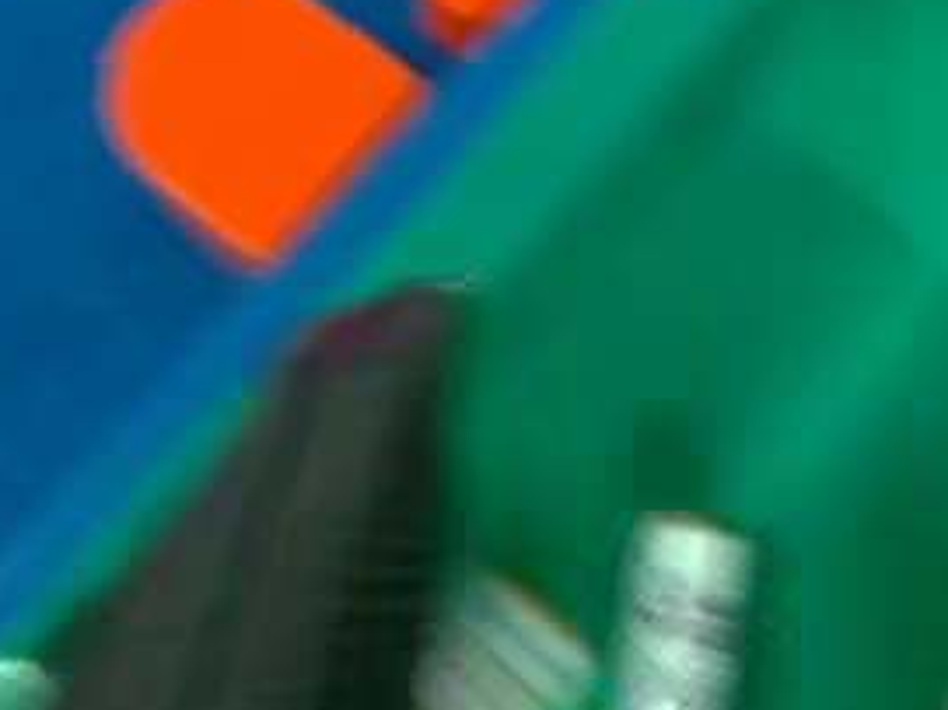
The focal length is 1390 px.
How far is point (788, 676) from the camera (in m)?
0.185
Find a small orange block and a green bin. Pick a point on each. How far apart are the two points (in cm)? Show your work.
Small orange block: pixel (246, 99), depth ~ 18.4 cm
Green bin: pixel (914, 89), depth ~ 16.6 cm
Offset in the image plane ~ 8.4 cm
Depth offset = 18.4 - 16.6 = 1.8 cm
Total distance = sqrt(offset in the image plane**2 + depth offset**2) = sqrt(8.4**2 + 1.8**2) = 8.6 cm
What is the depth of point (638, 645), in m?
0.181
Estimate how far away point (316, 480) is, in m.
0.074
